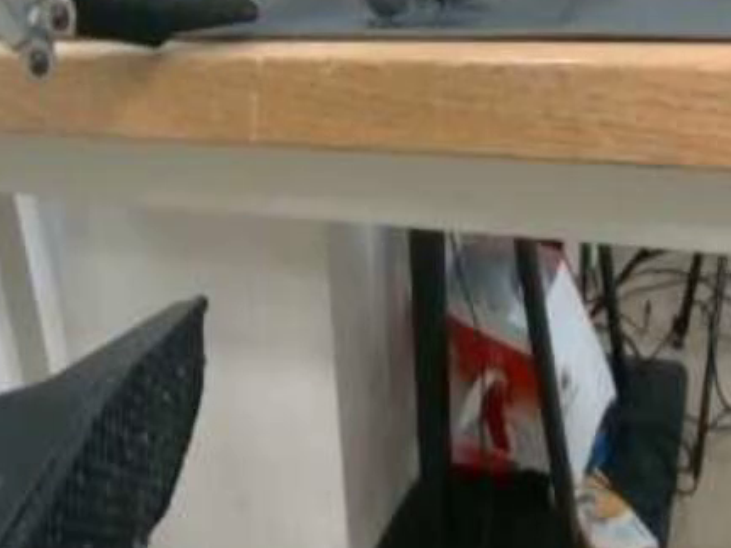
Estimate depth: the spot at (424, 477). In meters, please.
Depth: 1.29 m.
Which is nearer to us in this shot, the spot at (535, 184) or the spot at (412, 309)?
The spot at (535, 184) is in front.
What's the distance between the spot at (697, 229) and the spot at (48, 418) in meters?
About 0.21 m, straight-line.
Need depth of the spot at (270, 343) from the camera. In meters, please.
1.15 m, roughly.
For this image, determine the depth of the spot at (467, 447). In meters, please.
That's 1.38 m.
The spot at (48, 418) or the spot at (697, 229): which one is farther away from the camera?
The spot at (697, 229) lies farther out.
